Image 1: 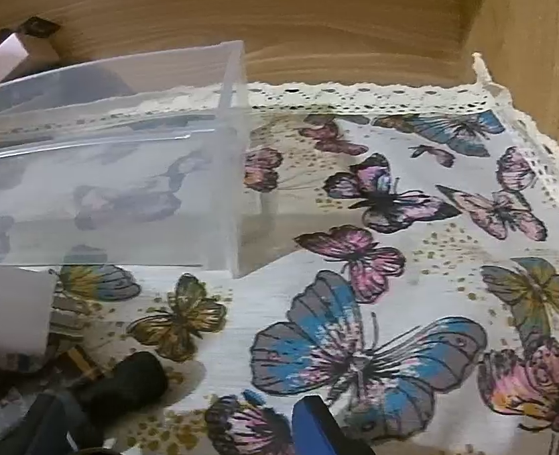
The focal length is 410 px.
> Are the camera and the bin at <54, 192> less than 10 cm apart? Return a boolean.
false
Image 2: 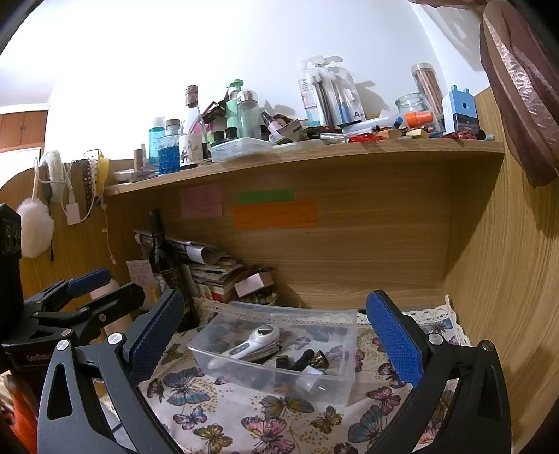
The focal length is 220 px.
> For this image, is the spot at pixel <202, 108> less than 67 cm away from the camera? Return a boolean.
true
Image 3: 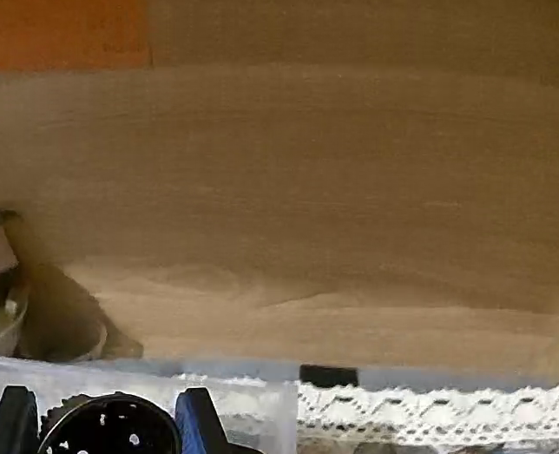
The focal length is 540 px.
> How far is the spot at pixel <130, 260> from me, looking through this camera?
36.8 cm
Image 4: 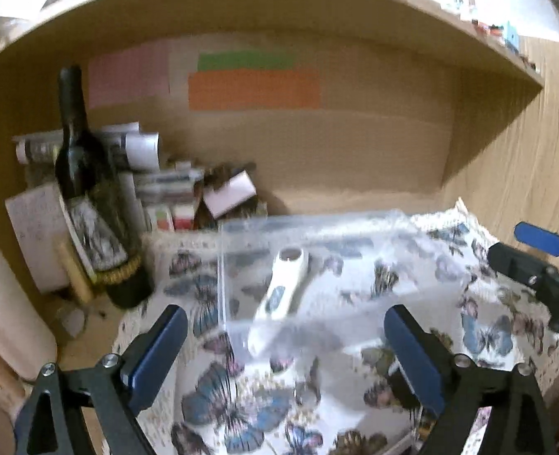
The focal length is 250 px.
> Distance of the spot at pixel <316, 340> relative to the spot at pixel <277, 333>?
4.4 cm
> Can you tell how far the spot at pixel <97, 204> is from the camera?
20.1 cm
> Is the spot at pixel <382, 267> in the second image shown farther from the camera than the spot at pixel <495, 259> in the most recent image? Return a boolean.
true
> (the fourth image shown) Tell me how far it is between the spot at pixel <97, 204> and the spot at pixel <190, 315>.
15.7 cm
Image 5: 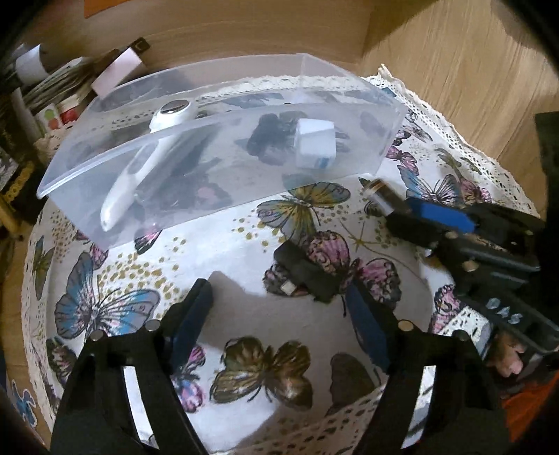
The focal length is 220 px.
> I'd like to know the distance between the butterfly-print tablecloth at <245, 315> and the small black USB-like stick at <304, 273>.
4.2 cm
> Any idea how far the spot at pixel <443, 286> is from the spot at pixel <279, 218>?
13.9 cm
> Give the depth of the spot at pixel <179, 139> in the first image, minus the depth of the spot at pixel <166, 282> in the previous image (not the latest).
-15.0 cm
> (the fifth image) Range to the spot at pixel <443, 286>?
12.5 cm
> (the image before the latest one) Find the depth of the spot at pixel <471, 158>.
38.8 cm
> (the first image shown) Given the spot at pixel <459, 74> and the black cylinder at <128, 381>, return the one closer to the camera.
the black cylinder at <128, 381>
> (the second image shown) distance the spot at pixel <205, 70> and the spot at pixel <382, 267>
70.9 cm
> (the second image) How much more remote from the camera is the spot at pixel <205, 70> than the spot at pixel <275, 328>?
10.4 cm
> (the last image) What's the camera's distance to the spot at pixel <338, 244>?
14.1 cm
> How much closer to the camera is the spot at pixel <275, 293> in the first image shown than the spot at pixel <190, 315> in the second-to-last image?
8.0 cm
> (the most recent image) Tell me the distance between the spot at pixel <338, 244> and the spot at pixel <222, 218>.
8.1 cm
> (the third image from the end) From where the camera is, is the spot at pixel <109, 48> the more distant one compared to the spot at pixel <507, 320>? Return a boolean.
false
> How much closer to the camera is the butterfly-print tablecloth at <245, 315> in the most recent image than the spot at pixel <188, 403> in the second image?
12.3 cm
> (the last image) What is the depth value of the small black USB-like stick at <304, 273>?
12.4 cm
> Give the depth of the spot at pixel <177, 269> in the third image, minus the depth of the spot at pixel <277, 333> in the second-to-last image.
18.2 cm
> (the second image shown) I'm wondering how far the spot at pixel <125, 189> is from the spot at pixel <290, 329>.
45.2 cm
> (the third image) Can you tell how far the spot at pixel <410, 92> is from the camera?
31.8 cm
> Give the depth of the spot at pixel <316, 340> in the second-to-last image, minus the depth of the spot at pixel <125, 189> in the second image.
-15.0 cm
